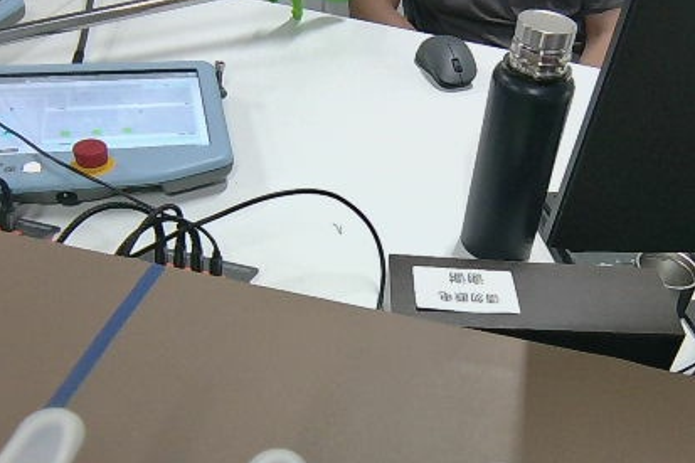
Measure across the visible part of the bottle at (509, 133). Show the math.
Physical size: about 6.6 cm
Edges: (481, 128), (557, 143)
Apparent size = sqrt((557 - 481)^2 + (143 - 128)^2) = 77 px
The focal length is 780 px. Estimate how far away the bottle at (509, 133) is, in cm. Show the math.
Distance = focal length * physical size / apparent size = 780 * 6.6 / 77 = 66.9 cm
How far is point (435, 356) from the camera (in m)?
0.492
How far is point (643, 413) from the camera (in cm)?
48.0
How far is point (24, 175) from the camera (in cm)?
68.2
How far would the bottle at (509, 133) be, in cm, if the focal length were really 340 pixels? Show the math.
Distance = focal length * physical size / apparent size = 340 * 6.6 / 77 = 29.1 cm
